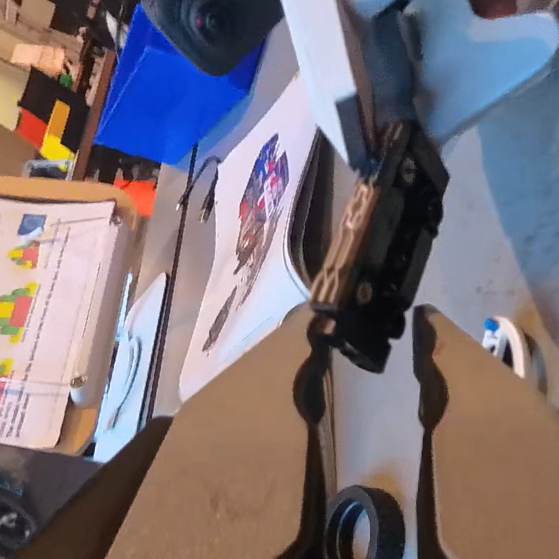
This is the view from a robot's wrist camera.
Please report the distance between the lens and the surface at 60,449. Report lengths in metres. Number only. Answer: 0.495
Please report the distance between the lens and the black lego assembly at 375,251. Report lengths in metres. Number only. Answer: 0.125
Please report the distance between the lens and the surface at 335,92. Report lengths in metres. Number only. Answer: 0.131
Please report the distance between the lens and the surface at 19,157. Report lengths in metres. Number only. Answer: 2.246
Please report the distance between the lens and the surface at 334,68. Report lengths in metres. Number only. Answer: 0.133
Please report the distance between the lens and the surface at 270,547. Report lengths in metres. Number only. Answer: 0.069
